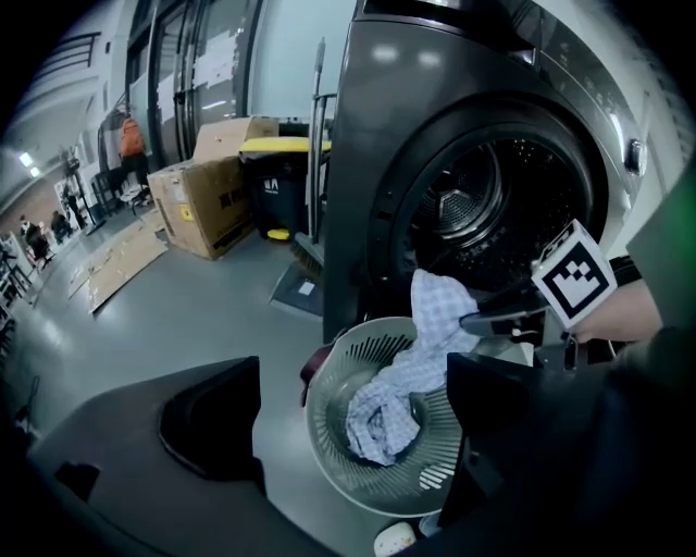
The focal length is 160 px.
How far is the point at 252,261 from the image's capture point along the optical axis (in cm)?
77.4

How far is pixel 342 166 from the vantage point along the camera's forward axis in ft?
0.585

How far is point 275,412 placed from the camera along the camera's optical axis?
37.2 centimetres

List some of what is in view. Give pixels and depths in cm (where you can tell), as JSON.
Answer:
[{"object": "machine", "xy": [435, 97]}, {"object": "black bin", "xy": [278, 178], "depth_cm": 64.4}]

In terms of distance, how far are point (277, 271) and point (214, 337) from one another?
39.8cm

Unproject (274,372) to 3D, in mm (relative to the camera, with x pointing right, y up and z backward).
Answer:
(-247, -302, -453)

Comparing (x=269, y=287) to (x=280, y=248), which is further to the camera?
(x=280, y=248)

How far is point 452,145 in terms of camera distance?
13.9 centimetres

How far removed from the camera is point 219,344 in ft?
1.534

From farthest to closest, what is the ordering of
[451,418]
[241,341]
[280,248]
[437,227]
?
1. [280,248]
2. [437,227]
3. [241,341]
4. [451,418]

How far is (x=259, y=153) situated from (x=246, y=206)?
38.5 cm

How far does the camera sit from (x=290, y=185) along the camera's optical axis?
2.172ft

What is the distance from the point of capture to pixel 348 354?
34.4cm

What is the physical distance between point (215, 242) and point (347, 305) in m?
0.816

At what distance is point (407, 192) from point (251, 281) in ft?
2.422

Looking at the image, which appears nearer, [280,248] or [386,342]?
[386,342]

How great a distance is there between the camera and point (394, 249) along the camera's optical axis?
25.0 centimetres

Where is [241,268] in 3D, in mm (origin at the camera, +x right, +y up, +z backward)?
(-550, 49, -731)
